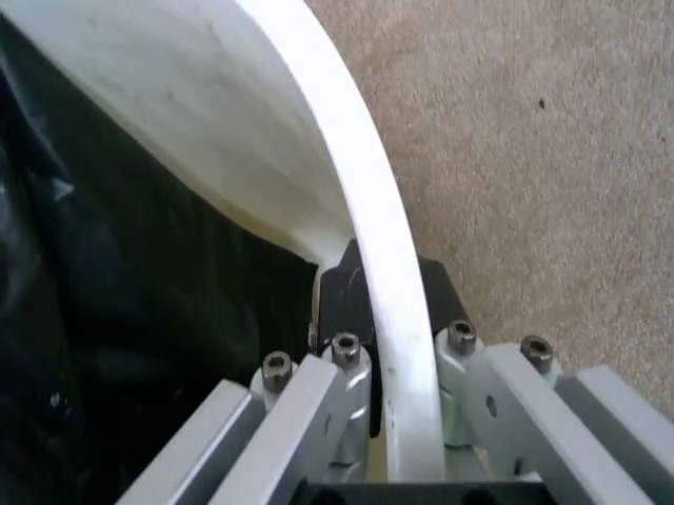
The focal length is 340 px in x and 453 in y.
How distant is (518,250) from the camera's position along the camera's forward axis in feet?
1.103

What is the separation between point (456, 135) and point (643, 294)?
20.3 centimetres

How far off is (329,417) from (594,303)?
339 millimetres

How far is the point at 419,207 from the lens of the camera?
1.205 feet

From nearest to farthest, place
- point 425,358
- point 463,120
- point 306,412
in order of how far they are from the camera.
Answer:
point 306,412, point 425,358, point 463,120

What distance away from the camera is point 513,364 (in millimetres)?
77

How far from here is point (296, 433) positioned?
0.065m

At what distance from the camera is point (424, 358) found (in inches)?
3.61

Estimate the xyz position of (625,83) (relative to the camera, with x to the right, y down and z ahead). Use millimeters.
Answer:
(291, -127, 335)

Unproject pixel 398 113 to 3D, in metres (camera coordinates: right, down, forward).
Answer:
(0.075, -0.121, 0.390)

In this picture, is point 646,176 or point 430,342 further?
point 646,176

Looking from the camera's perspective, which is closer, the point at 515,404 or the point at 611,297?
the point at 515,404

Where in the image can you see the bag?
(126, 347)

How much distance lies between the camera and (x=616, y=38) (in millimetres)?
343

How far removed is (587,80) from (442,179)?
0.161 m

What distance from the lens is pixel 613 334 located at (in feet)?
0.995

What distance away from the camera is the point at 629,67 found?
1.104 feet

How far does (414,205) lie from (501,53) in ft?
0.522
